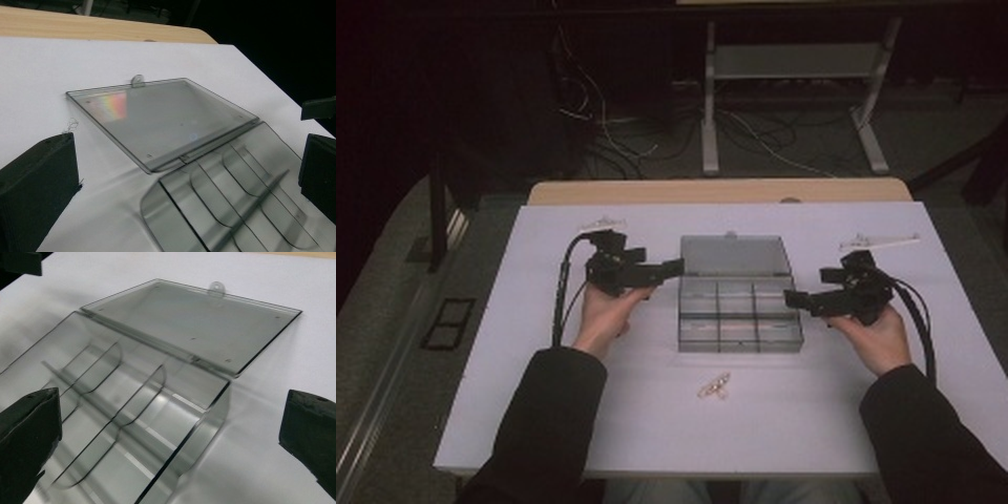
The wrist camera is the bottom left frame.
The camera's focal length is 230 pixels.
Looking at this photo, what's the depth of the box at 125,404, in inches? 8.0
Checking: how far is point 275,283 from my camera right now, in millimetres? 258
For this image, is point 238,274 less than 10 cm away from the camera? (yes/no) no
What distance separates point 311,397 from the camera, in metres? 0.079
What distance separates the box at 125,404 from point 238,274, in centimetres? 20.8
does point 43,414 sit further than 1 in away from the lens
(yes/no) yes
